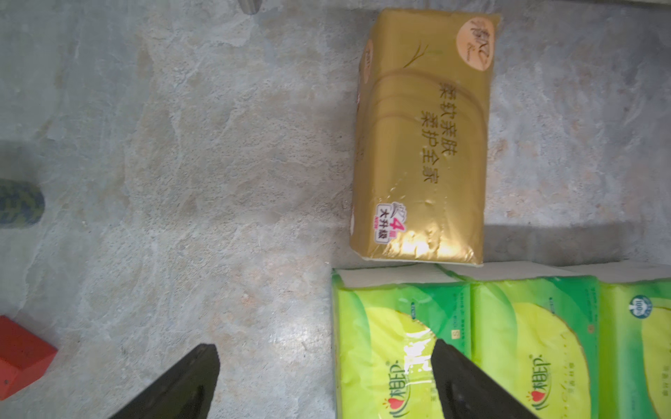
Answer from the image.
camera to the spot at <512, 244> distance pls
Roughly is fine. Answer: 23 centimeters
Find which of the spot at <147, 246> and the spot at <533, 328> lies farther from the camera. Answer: the spot at <147, 246>
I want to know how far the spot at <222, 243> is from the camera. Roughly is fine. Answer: 21 centimeters
